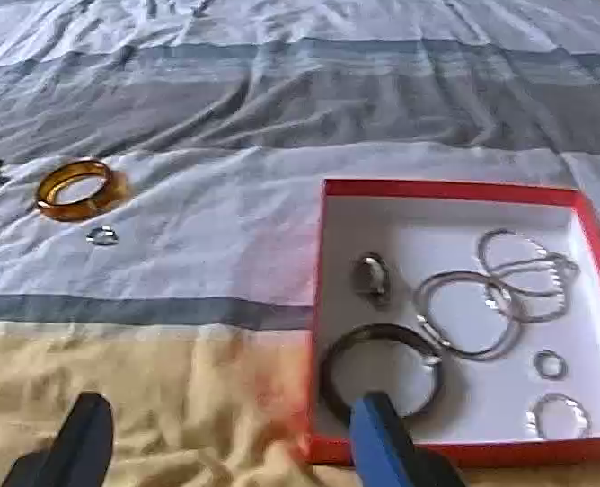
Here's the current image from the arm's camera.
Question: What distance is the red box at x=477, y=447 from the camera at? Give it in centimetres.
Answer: about 26.0 centimetres

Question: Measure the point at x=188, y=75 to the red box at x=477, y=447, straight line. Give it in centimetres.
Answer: about 52.4 centimetres

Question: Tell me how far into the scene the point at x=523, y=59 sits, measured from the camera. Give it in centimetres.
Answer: about 65.3 centimetres

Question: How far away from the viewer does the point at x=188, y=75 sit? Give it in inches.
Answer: about 24.6 inches

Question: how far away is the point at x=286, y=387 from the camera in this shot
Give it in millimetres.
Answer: about 318 millimetres

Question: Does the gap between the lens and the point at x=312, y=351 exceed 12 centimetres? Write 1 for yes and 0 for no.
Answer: 1

